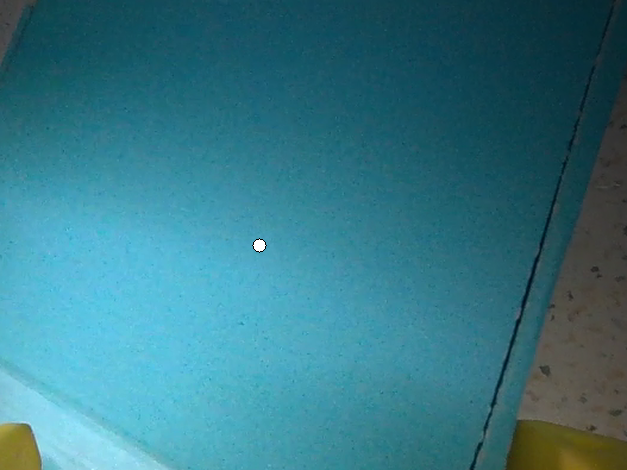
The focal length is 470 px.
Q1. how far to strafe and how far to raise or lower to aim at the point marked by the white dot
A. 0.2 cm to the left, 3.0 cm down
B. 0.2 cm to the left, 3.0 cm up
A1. B. 0.2 cm to the left, 3.0 cm up

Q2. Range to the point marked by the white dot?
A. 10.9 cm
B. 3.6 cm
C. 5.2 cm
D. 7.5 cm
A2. A. 10.9 cm

